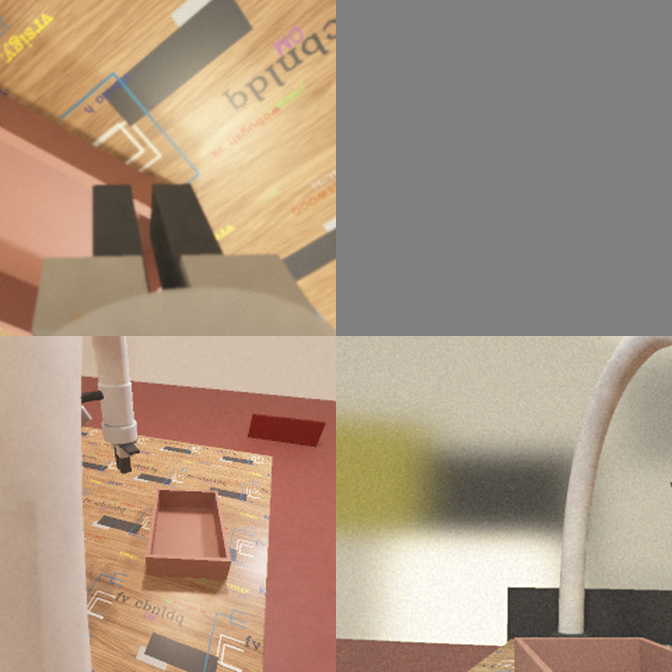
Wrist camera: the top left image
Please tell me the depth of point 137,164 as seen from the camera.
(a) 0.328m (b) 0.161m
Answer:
(a) 0.328m
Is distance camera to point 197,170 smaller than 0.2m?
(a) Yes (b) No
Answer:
(b) No
